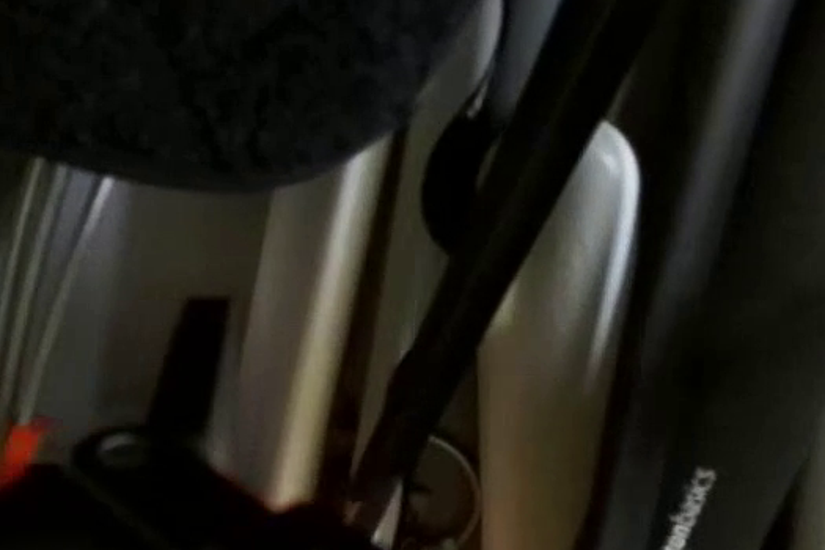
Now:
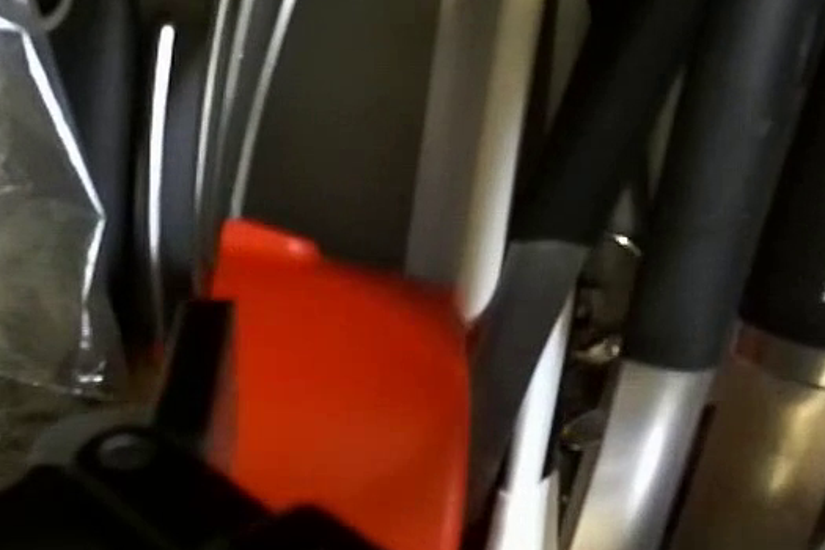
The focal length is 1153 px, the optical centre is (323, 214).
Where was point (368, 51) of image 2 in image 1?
[198, 239]
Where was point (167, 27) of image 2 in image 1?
out of view
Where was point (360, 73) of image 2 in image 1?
[188, 261]
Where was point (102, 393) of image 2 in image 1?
out of view
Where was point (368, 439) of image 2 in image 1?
out of view
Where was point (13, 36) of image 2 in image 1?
out of view
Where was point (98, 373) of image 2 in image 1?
out of view
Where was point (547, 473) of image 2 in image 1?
out of view
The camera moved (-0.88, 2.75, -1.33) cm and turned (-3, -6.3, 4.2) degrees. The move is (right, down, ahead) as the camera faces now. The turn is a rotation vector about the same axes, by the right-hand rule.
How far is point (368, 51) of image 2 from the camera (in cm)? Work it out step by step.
In image 1: (198, 239)
Lens distortion: small
Without the rotation = (198, 239) rotated by (3, 6.3, -4.2) degrees = (325, 183)
Shift in y = 183 - 51 = 132 px
Pixels from centre = 183 - 214 = -31 px
Depth = (focal length * move down - pixels from centre * move ahead) / shift = (1153 * 2.75 - (-31) * (-1.33)) / 132 = (3170.75 - 41.23) / 132 = 3129.52 / 132 = 23.7 cm
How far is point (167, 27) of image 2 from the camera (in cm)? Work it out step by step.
In image 1: out of view, so can't triangulate
Depth by eye ≈ 21.9 cm
